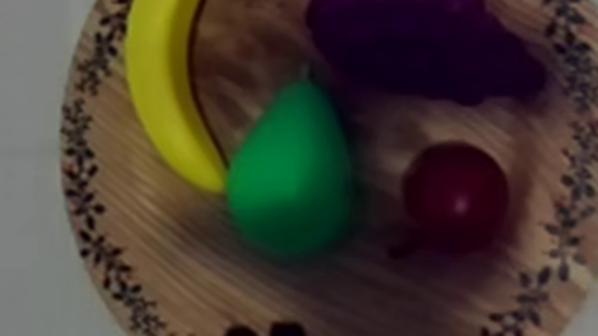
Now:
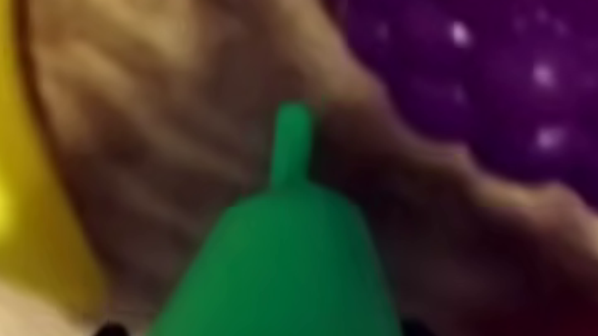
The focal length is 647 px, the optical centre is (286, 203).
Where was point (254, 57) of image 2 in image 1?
[292, 71]
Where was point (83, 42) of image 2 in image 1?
[219, 74]
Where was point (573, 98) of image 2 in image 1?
[387, 38]
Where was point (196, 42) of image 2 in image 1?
[267, 68]
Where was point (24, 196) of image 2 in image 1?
[194, 128]
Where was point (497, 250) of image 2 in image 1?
[410, 144]
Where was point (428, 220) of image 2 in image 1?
[375, 133]
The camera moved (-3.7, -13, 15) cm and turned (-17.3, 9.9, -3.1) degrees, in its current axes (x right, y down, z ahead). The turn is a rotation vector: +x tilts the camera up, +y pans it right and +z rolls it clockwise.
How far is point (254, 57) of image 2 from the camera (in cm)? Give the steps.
Same point in image 1: (292, 71)
Lens distortion: small
Without the rotation = (292, 71) rotated by (17.3, -9.9, 3.1) degrees = (186, -160)
Parallax in y = -160 - 57 = -217 px
Pixels from centre = -160 - 203 = -363 px
Depth = (focal length * move down - pixels from centre * move ahead) / parallax = (647 * (-13) - (-363) * 15) / (-217) = (-8411 - (-5445)) / (-217) = -2966 / (-217) = 13.7 cm
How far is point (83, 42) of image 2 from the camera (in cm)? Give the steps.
Same point in image 1: (219, 74)
Lens distortion: too large to triangulate
Depth by eye ~ 14.1 cm
